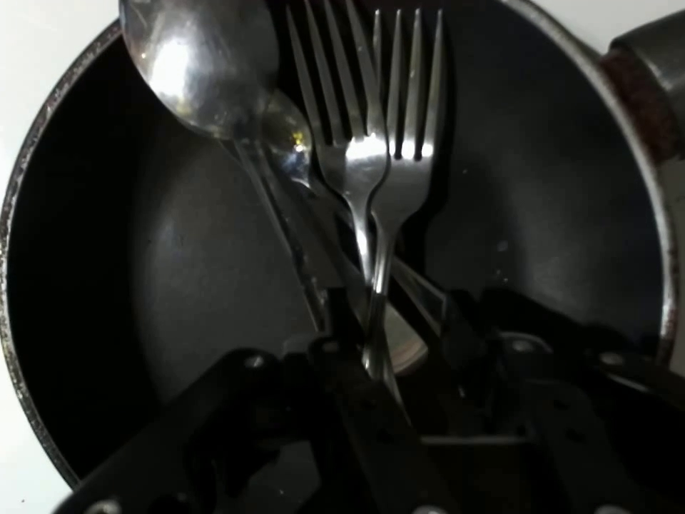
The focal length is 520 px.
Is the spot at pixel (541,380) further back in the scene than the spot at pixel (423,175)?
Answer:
nope
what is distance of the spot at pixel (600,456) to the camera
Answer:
8.5 cm
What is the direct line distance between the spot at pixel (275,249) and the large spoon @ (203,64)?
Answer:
7.0 cm
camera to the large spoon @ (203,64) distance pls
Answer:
14.9 cm
